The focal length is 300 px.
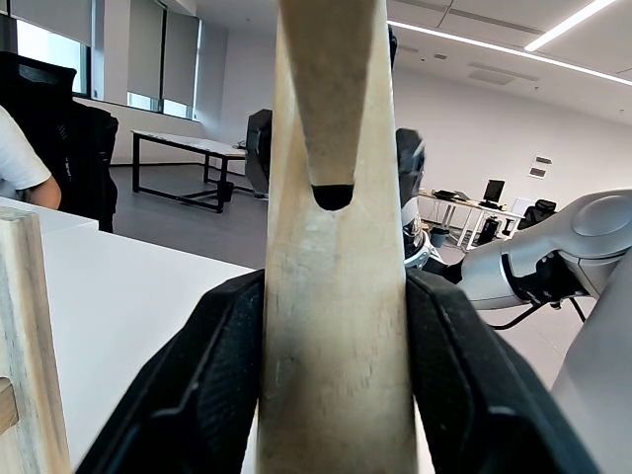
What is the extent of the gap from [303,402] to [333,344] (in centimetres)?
1.6

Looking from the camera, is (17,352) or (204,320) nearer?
(204,320)

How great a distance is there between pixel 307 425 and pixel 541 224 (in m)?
0.345

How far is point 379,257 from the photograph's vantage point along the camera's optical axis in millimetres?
81

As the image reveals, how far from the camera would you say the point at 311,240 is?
0.269 ft

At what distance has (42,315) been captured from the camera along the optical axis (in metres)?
0.168

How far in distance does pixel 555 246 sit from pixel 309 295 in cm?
31.5

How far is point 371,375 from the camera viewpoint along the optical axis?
0.252ft

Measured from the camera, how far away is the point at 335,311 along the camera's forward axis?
0.258 ft

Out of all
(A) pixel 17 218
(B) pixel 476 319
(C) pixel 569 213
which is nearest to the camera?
(B) pixel 476 319

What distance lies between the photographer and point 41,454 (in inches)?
6.85

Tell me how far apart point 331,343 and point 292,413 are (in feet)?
0.066

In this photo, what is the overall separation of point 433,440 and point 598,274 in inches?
12.52

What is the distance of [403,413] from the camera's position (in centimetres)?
7.5

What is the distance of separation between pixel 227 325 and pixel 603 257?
0.345 metres

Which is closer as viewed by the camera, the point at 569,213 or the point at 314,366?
the point at 314,366

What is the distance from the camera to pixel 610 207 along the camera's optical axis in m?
0.270

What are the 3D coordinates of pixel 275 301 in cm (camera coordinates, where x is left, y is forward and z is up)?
(1.3, 8.0, -1.2)

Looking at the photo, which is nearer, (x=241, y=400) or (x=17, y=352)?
(x=241, y=400)

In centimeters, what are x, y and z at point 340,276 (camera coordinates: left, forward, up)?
(-0.4, 8.0, -0.5)

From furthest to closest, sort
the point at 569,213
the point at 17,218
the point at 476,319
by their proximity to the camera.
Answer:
the point at 569,213, the point at 17,218, the point at 476,319

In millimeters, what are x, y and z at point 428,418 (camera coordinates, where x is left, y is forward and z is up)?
(-23, 68, -37)

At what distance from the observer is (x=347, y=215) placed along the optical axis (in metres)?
0.082
